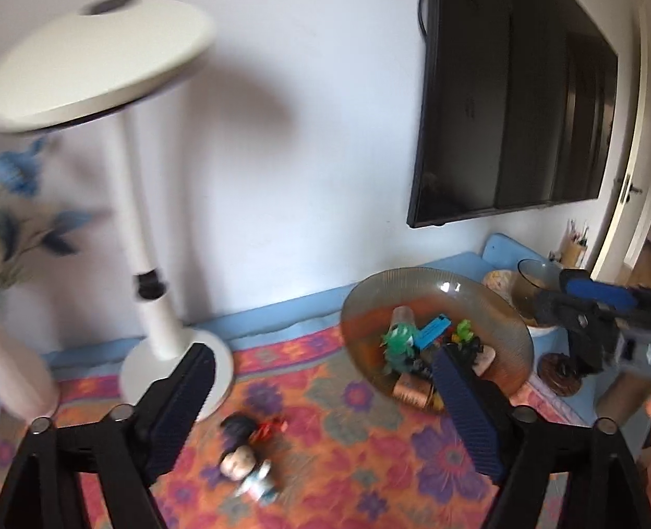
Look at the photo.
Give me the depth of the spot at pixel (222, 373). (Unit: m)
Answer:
Around 0.368 m.
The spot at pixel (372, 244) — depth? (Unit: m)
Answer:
I'd estimate 0.562 m.
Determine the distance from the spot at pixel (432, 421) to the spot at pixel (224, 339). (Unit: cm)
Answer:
Straight line: 30.5 cm.
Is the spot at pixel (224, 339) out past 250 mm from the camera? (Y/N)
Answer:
Y
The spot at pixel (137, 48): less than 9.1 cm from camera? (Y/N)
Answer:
N
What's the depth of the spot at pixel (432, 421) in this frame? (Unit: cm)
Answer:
Its depth is about 33.7 cm.
